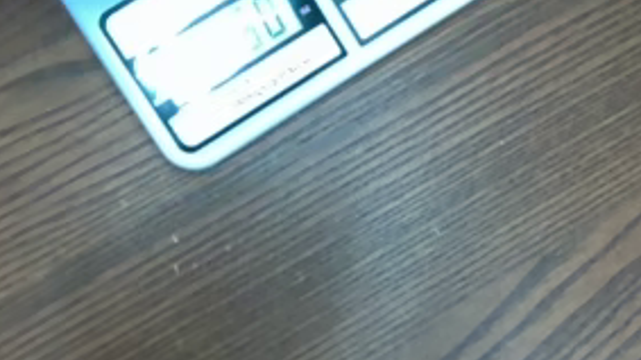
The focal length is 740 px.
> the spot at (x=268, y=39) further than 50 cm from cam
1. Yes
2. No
2
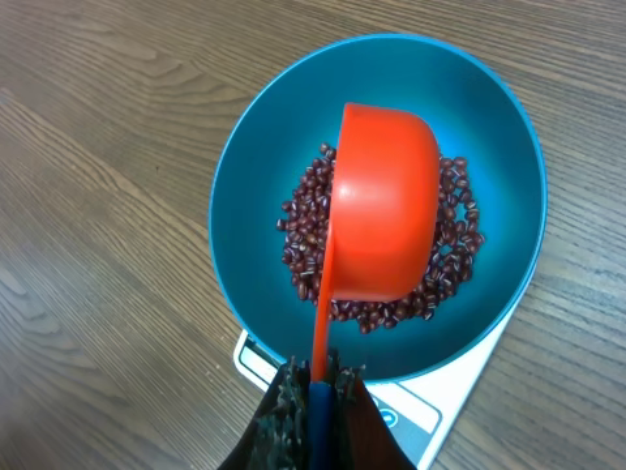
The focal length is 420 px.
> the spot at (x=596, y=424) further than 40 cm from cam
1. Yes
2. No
2
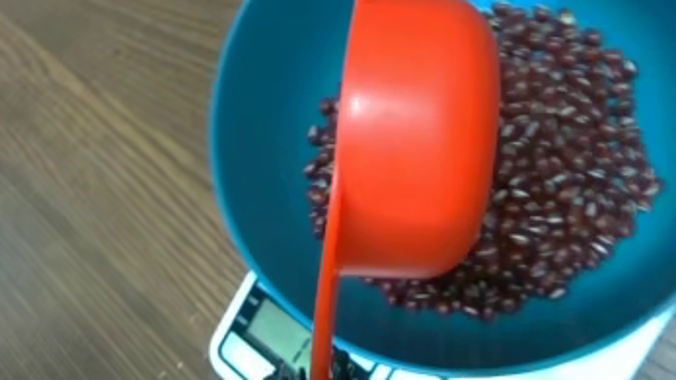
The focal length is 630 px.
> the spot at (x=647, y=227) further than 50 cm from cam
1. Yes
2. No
2
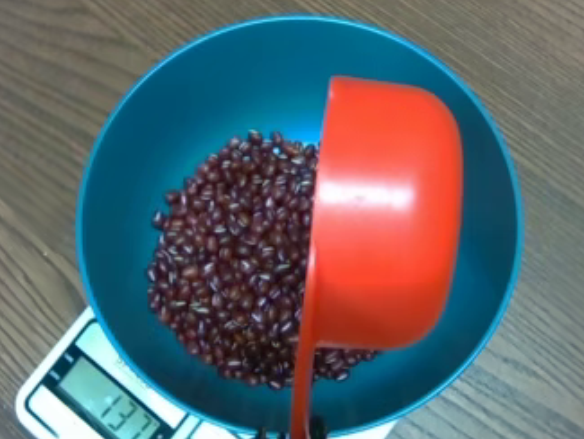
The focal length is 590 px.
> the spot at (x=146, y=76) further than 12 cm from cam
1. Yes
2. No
1
